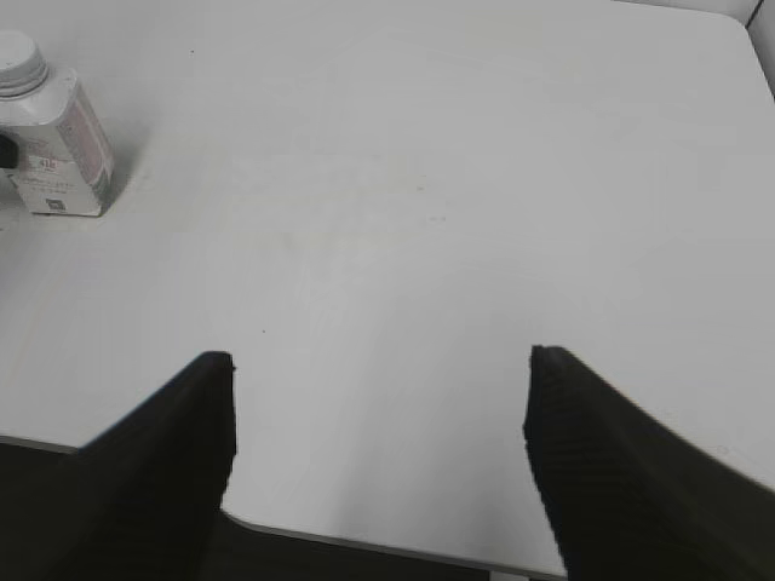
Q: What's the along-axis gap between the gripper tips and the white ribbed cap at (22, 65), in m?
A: 0.272 metres
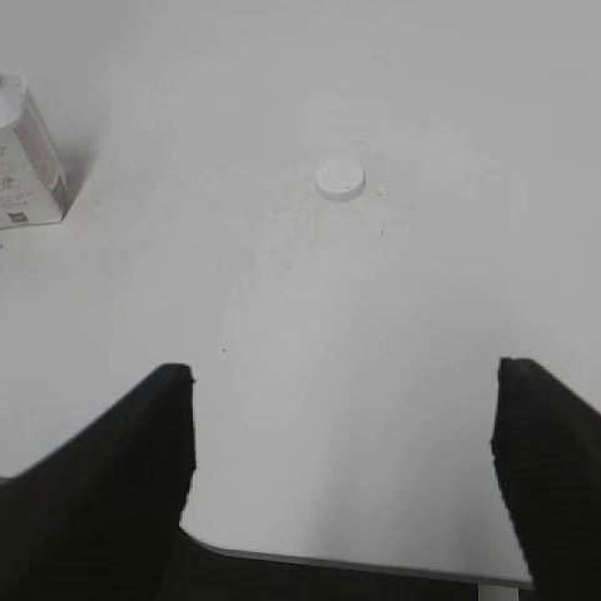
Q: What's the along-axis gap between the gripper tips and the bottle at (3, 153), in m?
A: 0.295 metres
